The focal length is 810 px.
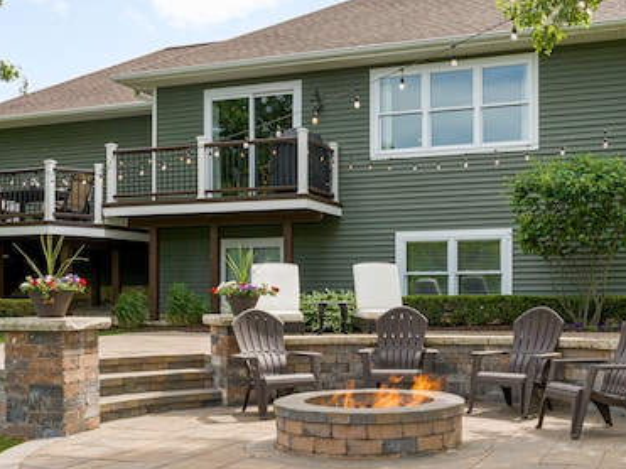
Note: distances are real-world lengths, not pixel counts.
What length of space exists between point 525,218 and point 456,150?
236cm

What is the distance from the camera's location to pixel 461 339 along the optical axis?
8552mm

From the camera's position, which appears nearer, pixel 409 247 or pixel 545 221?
pixel 545 221

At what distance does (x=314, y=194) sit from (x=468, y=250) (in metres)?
2.89

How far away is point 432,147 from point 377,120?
3.93ft

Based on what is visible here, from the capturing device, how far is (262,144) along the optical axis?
1476 cm

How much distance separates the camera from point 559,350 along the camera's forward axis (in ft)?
25.9

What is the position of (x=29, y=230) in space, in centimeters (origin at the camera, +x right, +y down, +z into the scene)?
(-539, -10, 1628)

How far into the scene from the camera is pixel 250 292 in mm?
9140

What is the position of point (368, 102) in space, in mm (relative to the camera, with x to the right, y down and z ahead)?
(1038, -2466, 15018)

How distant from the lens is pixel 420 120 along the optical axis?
14657 millimetres

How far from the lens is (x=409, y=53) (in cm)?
1431

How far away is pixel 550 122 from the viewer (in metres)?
13.6

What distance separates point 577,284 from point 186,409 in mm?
7276

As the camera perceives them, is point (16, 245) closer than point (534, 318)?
No

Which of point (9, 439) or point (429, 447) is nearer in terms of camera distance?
point (429, 447)

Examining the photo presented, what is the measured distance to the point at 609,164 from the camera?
12.1 meters

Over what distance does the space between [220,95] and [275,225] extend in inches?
112

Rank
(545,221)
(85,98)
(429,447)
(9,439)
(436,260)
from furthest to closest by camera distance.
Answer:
(85,98)
(436,260)
(545,221)
(9,439)
(429,447)

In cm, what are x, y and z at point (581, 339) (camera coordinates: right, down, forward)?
(263, 104, 780)

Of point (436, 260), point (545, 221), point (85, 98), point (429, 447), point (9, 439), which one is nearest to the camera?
point (429, 447)

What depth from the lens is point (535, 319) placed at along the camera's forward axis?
7.84 m

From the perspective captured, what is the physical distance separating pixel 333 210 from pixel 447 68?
3291mm
